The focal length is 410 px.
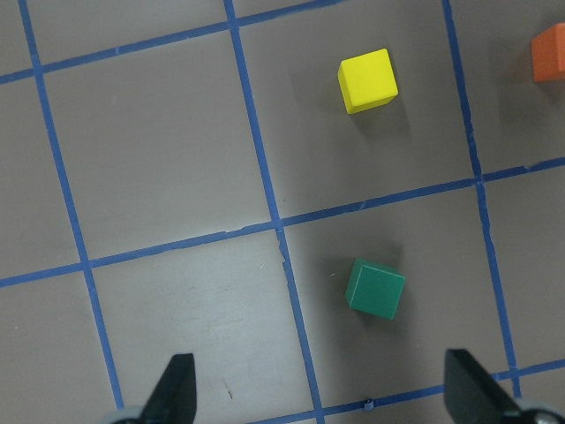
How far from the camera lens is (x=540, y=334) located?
49.0 centimetres

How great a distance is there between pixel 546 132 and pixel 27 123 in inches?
24.18

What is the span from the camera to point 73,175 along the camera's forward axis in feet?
1.62

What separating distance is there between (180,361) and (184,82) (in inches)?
16.14

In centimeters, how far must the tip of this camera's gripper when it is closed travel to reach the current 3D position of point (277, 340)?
35.4

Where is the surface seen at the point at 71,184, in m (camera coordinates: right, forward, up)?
(-0.258, 0.494, 0.036)

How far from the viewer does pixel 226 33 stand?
0.48 meters

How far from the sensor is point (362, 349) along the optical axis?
49.7cm

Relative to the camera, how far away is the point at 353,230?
488 mm

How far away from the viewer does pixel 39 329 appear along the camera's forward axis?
50.7cm

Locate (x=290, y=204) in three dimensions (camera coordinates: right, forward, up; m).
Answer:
(0.006, 0.489, 0.011)

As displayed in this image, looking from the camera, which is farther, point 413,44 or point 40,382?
point 40,382

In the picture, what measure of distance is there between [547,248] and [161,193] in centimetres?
46.3

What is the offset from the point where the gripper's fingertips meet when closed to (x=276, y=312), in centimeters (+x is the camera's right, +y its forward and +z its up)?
(-2.2, 33.7, -6.2)

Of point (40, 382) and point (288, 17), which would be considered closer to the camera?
point (288, 17)

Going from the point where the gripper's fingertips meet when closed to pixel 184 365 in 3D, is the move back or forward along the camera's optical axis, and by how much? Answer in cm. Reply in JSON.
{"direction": "back", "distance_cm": 2.5}

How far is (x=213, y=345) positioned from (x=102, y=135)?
28.7 cm

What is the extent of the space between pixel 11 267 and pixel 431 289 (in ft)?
1.68

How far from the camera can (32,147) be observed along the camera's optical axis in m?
0.49

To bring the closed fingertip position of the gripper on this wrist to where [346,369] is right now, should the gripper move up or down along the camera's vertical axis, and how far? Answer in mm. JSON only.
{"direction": "down", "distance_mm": 133}

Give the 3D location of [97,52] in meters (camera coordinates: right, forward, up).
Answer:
(-0.222, 0.484, 0.191)

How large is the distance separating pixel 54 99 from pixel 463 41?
0.49m

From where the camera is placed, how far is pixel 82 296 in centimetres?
50.3

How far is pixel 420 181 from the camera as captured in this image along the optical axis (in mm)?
483
